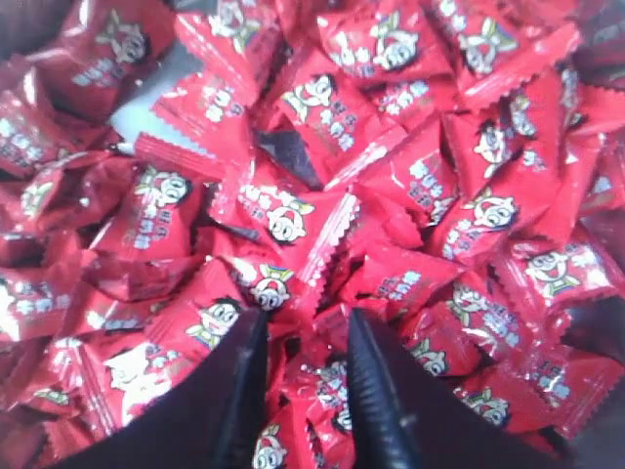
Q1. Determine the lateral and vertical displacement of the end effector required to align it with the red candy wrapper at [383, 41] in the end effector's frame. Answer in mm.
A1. 19 mm right and 70 mm up

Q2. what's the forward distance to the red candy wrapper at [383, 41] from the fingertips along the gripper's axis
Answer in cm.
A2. 3.1 cm

